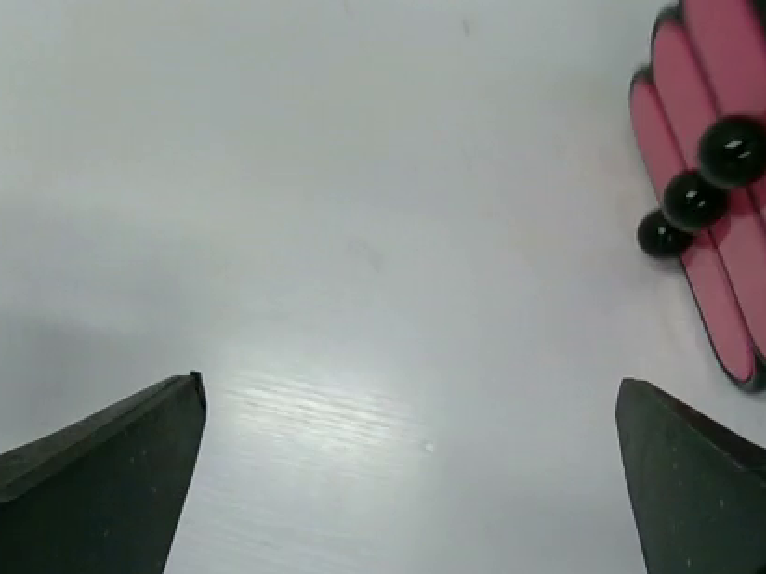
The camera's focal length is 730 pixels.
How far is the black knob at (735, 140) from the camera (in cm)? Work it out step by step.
Physical size ≈ 2.9 cm
Endpoints: (735, 116), (735, 186)
Size in the image = 186 - 116 = 70 px
Depth = focal length * physical size / size in the image = 730 * 2.9 / 70 = 30.2 cm
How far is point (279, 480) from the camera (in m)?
0.45
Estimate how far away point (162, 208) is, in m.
0.50
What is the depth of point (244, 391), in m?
0.46
